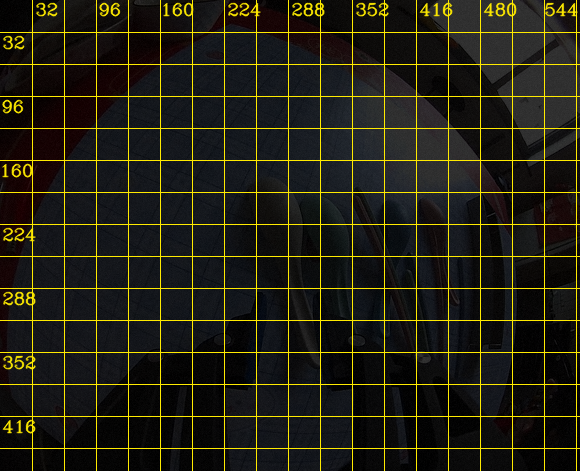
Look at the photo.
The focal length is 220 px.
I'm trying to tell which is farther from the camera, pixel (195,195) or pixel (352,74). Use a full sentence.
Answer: When pixel (195,195) and pixel (352,74) are compared by camera distance, the farther is pixel (352,74).
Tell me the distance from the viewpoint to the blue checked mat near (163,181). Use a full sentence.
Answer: In camera coordinates, the blue checked mat near (163,181) has a depth of 5.7 inches.
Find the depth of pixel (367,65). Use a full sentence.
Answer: Looking through the camera, pixel (367,65) is about 13.7 inches away.
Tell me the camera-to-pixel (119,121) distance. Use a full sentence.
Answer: From where the picture was taken, pixel (119,121) is about 5.4 inches away.
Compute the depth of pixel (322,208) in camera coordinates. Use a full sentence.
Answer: The z-distance from the camera to pixel (322,208) is 6.8 inches.
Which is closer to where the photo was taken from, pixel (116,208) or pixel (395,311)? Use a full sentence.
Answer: Comparing pixel (116,208) and pixel (395,311), the smaller distance from the camera belongs to pixel (116,208).
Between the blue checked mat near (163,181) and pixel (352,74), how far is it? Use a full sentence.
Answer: The vector from pixel (352,74) to the blue checked mat near (163,181) has a length of 14.0 inches.
